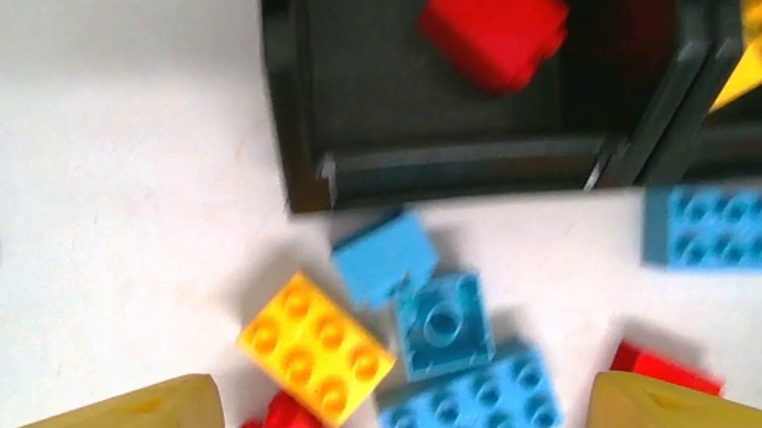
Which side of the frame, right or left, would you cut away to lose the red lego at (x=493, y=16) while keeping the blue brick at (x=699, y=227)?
Left
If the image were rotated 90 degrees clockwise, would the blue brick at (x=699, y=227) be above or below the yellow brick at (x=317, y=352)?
Below
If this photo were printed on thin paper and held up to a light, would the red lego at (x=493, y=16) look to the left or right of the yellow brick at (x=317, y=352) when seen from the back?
Left
